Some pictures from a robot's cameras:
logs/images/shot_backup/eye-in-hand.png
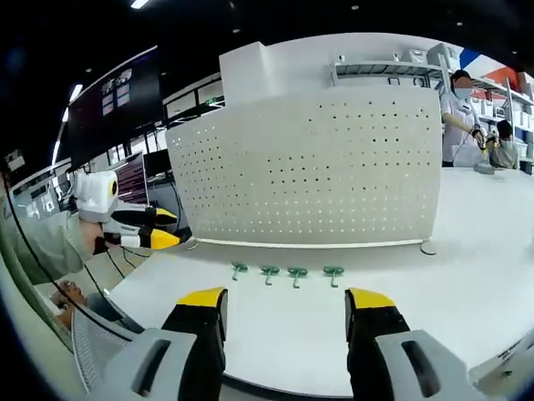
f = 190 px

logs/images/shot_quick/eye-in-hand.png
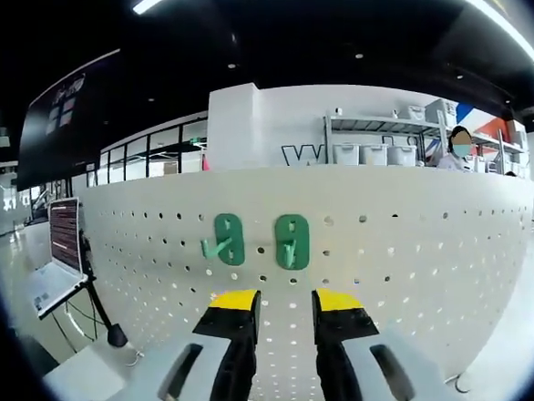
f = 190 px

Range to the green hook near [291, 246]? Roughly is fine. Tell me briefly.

About 5 inches from the camera.

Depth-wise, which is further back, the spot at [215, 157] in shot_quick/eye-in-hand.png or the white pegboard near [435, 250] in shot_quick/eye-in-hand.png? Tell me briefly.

The spot at [215, 157] in shot_quick/eye-in-hand.png, I'd say.

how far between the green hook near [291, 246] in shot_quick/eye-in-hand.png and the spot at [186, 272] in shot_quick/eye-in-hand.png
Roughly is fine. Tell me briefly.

That's roughly 4 inches.

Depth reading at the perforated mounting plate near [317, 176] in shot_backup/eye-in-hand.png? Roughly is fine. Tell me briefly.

16 inches.

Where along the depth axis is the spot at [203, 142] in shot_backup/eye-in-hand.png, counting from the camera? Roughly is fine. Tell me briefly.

I'd say 18 inches.

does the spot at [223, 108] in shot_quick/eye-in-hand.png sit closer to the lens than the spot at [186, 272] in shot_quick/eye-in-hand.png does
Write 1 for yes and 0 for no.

0

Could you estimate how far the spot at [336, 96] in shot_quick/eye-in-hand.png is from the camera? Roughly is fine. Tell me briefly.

It's 92 inches away.

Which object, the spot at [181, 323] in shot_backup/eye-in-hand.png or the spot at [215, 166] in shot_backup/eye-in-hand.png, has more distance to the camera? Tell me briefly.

I'd go with the spot at [215, 166] in shot_backup/eye-in-hand.png.

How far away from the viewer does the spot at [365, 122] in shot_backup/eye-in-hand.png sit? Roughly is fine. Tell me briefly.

13 inches, roughly.

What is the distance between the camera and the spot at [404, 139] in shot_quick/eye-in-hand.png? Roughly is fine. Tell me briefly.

86 inches, roughly.

